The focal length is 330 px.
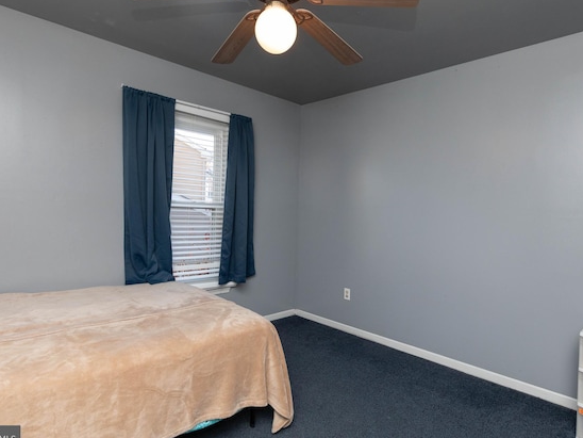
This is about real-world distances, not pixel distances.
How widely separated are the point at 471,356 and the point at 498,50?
239 cm

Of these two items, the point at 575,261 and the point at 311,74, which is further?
the point at 311,74

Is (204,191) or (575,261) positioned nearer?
(575,261)

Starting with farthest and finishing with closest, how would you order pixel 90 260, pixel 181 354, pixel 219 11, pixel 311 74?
1. pixel 311 74
2. pixel 90 260
3. pixel 219 11
4. pixel 181 354

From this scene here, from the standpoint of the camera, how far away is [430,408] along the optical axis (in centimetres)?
219

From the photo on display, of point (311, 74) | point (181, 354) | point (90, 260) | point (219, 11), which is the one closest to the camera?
point (181, 354)

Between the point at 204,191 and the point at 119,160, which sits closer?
the point at 119,160

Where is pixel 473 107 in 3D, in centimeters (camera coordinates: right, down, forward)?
(148, -91, 271)

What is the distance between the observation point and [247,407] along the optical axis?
1937mm

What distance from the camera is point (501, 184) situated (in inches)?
101

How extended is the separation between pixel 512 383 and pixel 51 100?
3.95 metres

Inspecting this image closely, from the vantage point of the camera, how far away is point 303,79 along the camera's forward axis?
3181 mm

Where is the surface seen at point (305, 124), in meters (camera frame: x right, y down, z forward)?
(0.17, -1.14, 3.99)

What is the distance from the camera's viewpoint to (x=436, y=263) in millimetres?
2901

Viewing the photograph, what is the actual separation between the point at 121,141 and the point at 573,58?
11.0 ft

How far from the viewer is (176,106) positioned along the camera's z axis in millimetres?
2930

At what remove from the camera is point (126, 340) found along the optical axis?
1.55 metres

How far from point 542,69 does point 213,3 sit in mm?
2320

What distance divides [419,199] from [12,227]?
3.17 meters

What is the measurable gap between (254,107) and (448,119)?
1.91 meters

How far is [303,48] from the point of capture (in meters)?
2.57

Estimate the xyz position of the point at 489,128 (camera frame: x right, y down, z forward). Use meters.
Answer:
(1.56, -0.71, 2.63)

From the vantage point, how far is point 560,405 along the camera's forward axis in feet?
7.48
